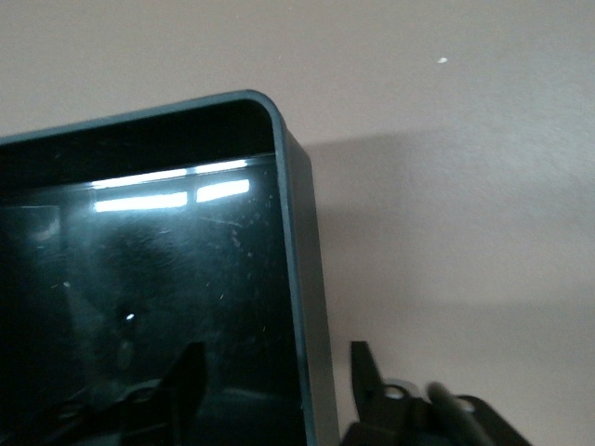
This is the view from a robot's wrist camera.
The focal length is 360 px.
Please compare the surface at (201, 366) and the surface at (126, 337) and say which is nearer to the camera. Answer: the surface at (201, 366)
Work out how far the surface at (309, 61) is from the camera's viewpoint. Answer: ~225 mm
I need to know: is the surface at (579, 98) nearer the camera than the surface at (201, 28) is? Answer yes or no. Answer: yes
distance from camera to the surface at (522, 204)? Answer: ~204 mm
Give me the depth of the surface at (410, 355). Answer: ~225 mm
